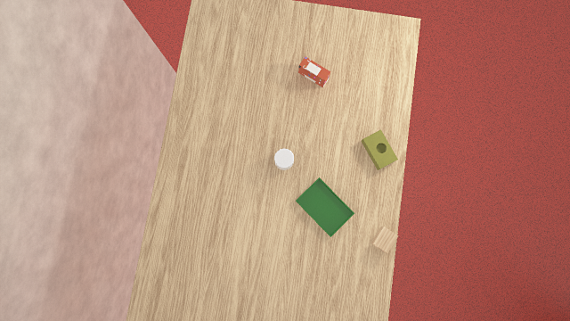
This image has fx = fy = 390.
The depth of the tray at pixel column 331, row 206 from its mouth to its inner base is 0.008 metres.
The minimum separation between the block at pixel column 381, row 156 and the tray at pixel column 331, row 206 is 0.105 metres.
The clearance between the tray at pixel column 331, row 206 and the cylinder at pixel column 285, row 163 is 0.059 metres.
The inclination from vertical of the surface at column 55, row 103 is 0 deg.
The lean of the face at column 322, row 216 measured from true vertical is 90 deg.
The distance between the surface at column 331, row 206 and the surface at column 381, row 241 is 0.126 metres.
